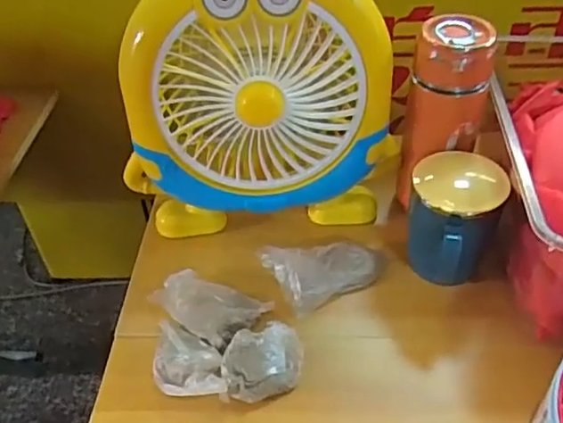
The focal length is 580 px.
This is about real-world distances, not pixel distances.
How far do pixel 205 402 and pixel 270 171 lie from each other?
21.4 cm

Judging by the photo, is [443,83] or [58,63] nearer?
[443,83]

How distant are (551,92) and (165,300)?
15.51 inches

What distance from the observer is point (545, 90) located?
1.729 feet

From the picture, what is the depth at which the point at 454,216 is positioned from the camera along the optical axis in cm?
48.1

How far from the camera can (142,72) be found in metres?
0.50

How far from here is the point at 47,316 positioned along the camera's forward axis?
45.72 inches

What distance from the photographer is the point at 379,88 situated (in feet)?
1.71

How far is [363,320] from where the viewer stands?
51.4 cm

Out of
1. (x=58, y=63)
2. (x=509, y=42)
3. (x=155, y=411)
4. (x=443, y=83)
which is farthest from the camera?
(x=58, y=63)

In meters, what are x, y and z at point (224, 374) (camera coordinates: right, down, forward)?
(-0.045, 0.129, 0.461)

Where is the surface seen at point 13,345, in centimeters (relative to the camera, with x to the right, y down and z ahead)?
(-51.3, 25.7, 111.6)

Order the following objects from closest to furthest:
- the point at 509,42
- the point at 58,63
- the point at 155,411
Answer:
the point at 155,411 < the point at 509,42 < the point at 58,63

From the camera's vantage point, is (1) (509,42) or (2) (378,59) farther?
(1) (509,42)

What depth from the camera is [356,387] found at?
475 millimetres

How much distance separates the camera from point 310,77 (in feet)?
1.62

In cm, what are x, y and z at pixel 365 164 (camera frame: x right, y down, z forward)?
(8.1, -4.5, 56.3)

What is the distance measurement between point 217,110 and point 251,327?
0.628ft

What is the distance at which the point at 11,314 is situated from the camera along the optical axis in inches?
45.80

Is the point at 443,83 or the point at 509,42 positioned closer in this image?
the point at 443,83

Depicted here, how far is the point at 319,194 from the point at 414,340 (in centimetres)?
16.9

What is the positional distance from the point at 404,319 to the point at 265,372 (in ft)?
0.44

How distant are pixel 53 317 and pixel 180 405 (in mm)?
793
